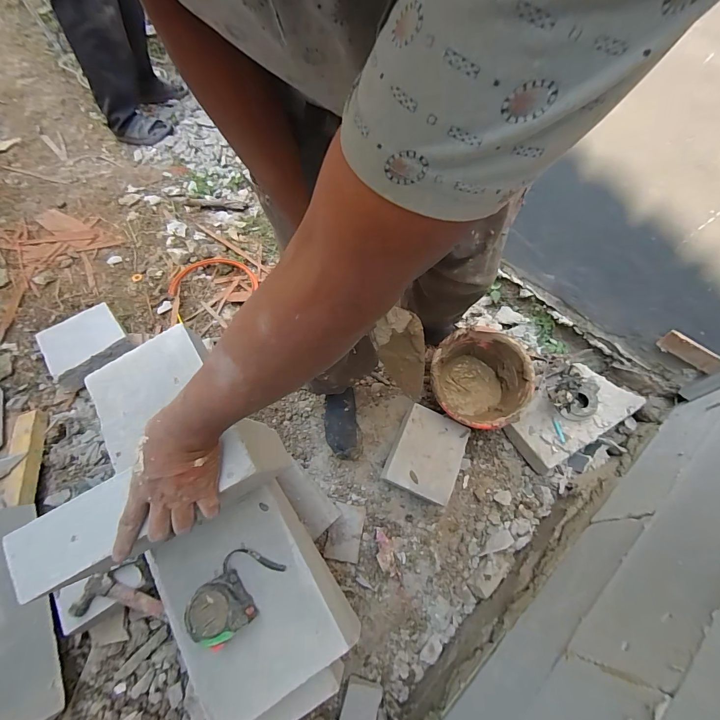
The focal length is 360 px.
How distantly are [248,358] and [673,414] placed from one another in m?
1.060

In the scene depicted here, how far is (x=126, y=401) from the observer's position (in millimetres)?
627

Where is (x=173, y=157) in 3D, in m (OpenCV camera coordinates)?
(-0.780, -0.843, 1.503)

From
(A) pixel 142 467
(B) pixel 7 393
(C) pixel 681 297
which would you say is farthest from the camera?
(B) pixel 7 393

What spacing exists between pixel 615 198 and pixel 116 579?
127.7 centimetres

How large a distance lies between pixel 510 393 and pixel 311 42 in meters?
0.855

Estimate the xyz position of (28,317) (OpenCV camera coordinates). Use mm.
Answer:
(-1044, -135, 1136)

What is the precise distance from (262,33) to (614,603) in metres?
0.741

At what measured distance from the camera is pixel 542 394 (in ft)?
3.142

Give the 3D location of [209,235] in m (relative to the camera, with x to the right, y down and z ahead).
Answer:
(-0.550, -0.457, 1.317)

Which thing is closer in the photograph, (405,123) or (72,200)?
(405,123)

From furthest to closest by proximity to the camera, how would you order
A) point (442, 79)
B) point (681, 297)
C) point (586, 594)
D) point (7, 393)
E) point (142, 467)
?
point (7, 393), point (681, 297), point (586, 594), point (142, 467), point (442, 79)

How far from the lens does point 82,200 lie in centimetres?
136.6

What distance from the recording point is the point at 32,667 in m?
0.607

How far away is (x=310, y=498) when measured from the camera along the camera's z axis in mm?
839

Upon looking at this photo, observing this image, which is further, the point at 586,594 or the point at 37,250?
the point at 37,250

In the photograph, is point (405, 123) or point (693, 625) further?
point (693, 625)

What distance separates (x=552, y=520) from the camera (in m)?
0.844

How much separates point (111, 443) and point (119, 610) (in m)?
0.393

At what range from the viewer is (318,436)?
3.202 feet

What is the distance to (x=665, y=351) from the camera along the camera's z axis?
0.875 metres

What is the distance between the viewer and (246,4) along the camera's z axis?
183 mm

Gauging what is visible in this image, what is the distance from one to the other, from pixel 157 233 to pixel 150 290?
0.249 meters
